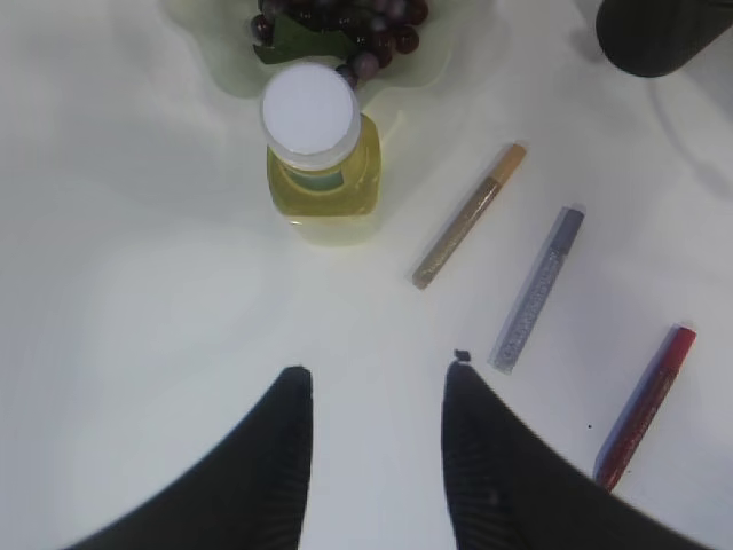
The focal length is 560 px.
Along the line the hand is pointing, how far ahead of the fingertips does the bottle @ column 324, row 157 lie? In centimeters, please.
12.8 cm
distance left right from fingers to the gold glitter glue pen @ column 489, row 188? In centimeters, please.
right by 8.6 cm
What's the forward offset of the gold glitter glue pen @ column 489, row 188 from the fingertips along the tool axis? In centimeters, please.
30.8 cm
Lining up with the bottle @ column 324, row 157 — what's the left/right and up/down move for the gripper? In centimeters, please.
left by 2.1 cm, up by 2.8 cm
